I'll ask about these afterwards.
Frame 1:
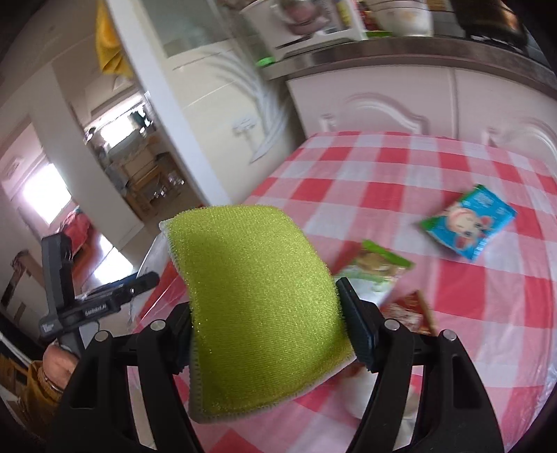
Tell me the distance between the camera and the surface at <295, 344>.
7.8cm.

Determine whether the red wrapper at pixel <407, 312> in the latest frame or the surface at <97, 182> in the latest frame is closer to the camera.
The red wrapper at pixel <407, 312> in the latest frame.

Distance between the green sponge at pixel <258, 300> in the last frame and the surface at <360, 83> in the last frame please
47.1cm.

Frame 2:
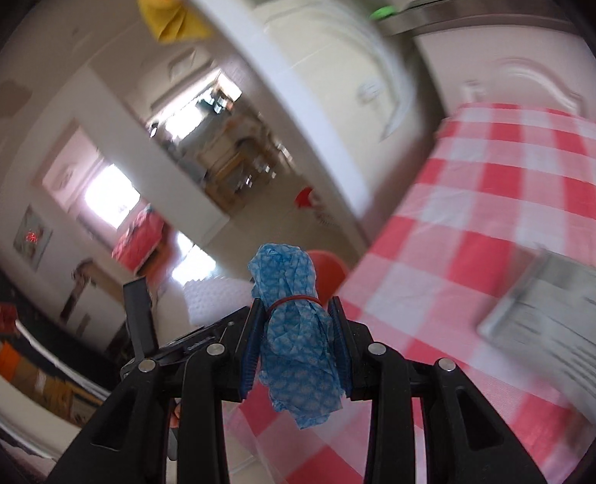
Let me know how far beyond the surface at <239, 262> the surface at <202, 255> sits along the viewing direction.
50.6cm.

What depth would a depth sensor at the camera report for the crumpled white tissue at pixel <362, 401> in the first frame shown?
11.0cm.

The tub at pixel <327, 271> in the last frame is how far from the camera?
42.3cm.

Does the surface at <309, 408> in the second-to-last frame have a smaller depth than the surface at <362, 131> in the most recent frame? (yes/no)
Yes.

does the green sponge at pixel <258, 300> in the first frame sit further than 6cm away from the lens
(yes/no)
Yes.

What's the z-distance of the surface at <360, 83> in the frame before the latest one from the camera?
35.5cm.

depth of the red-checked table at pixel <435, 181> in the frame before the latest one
23.1cm.

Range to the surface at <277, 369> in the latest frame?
9.4cm.

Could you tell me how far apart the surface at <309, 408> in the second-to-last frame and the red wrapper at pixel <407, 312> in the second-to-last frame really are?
10.8cm.

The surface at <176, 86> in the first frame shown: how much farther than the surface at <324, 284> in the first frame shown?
26.1cm.

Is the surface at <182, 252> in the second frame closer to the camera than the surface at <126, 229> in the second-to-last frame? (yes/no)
No.

